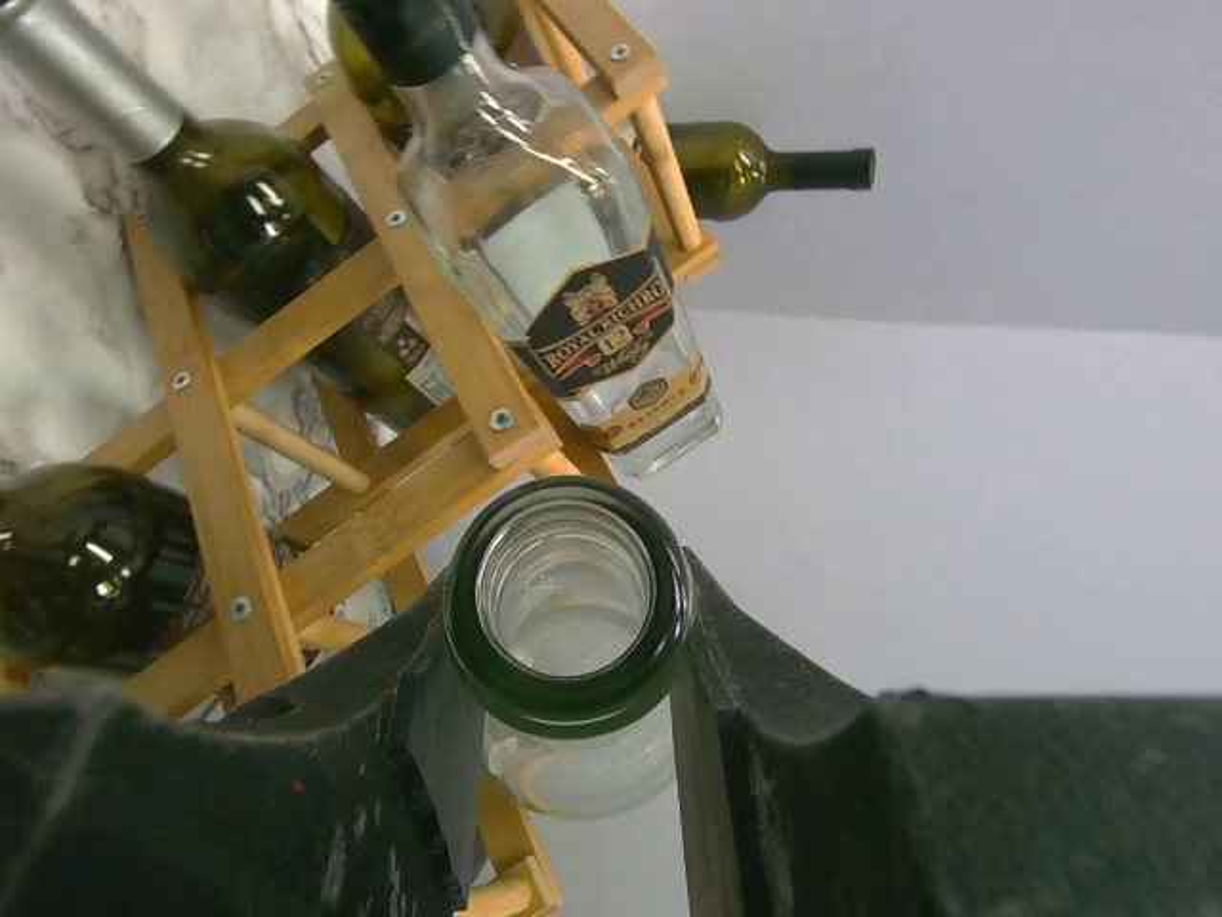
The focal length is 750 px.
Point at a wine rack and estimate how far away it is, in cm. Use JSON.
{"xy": [392, 497], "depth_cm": 24.7}
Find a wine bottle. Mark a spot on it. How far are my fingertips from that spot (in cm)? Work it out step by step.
Where the fingertips would meet: pixel (587, 562), depth ≈ 14.9 cm
Wine bottle: pixel (516, 176), depth ≈ 21.5 cm
Ahead = object depth - fingertip depth = 21.5 - 14.9 = 6.6 cm
Right of the fingertips ≈ -2.3 cm
Down from the fingertips ≈ -10.2 cm
Total distance = sqrt(ahead^2 + right^2 + down^2) = sqrt(6.6^2 + (-2.3)^2 + (-10.2)^2) = 12.4 cm
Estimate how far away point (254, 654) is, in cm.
23.2
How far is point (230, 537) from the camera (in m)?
0.252
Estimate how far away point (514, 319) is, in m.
0.248
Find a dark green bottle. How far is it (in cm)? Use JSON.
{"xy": [732, 170], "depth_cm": 55.5}
